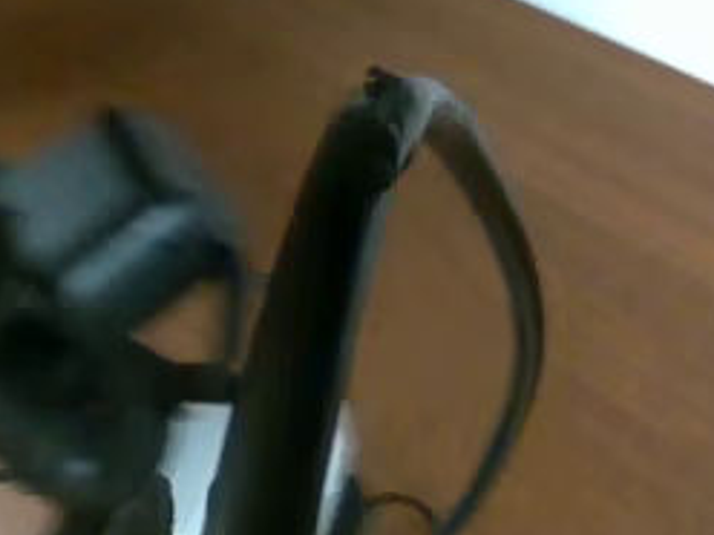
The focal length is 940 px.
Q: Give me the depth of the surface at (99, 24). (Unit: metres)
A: approx. 0.845m
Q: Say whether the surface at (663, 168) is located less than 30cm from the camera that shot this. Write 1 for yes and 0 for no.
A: 0
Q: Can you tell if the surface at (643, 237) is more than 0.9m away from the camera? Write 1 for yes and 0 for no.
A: 0
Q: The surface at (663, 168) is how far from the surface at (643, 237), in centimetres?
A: approx. 6.0cm
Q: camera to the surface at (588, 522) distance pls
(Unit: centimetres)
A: approx. 59.7cm
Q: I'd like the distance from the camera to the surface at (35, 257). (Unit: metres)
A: approx. 0.276m
